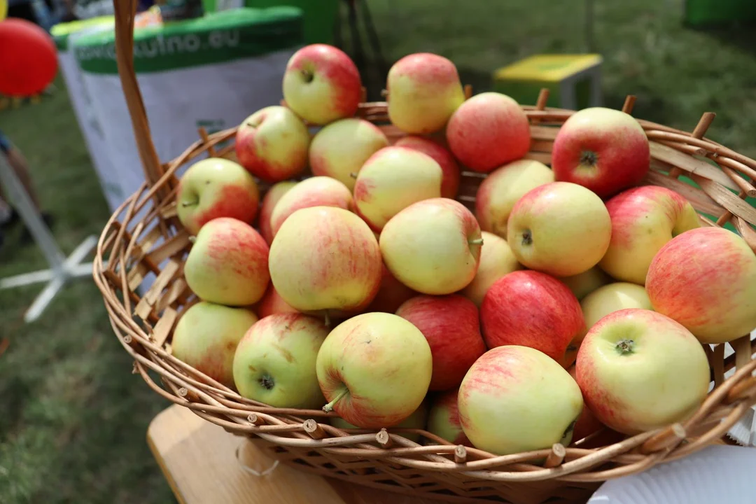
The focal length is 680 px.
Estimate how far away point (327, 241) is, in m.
0.455
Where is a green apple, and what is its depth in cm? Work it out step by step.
Pixel: (518, 401)
Endpoints: (457, 400), (582, 402)
Apparent size = sqrt((582 - 457)^2 + (402 - 400)^2) = 125 px
True size ≈ 6.9 cm
Depth = focal length * true size / apparent size = 680 * 6.9 / 125 = 37.5 cm
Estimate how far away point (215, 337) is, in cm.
50.2
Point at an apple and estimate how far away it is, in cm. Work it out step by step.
Pixel: (642, 370)
Endpoints: (578, 355), (707, 388)
Apparent size = sqrt((707 - 578)^2 + (388 - 355)^2) = 133 px
True size ≈ 7.3 cm
Depth = focal length * true size / apparent size = 680 * 7.3 / 133 = 37.3 cm
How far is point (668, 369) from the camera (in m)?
0.366
